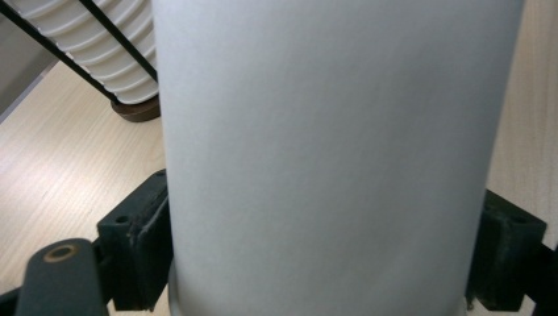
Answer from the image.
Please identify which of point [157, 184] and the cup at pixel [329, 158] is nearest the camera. Pretty sure it's the cup at pixel [329, 158].
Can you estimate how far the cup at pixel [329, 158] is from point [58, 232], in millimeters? Around 263 mm.
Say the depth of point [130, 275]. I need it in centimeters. Its depth is about 6.7 cm.
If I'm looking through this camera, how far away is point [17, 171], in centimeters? About 30.3 cm.
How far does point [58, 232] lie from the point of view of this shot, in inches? Estimated at 8.9 in.
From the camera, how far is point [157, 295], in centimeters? 7.3 cm.
